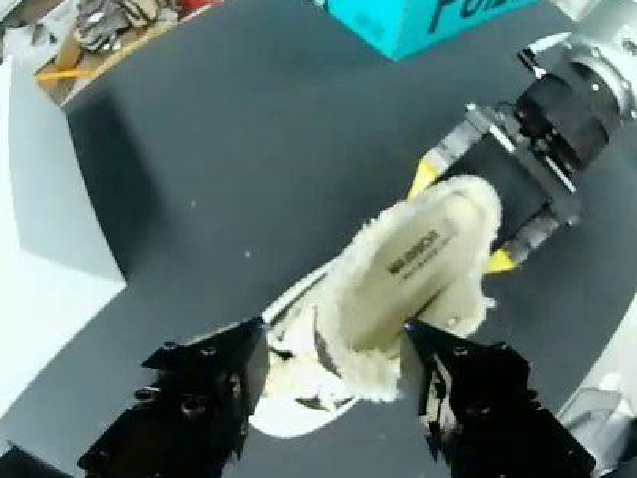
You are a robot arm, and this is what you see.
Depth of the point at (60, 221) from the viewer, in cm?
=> 23.0 centimeters
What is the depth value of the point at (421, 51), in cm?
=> 34.9 centimeters
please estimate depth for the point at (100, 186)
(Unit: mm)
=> 314 millimeters
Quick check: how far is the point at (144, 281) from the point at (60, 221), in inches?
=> 3.9 inches
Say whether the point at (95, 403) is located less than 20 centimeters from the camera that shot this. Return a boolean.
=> False
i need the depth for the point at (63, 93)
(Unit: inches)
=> 50.2 inches
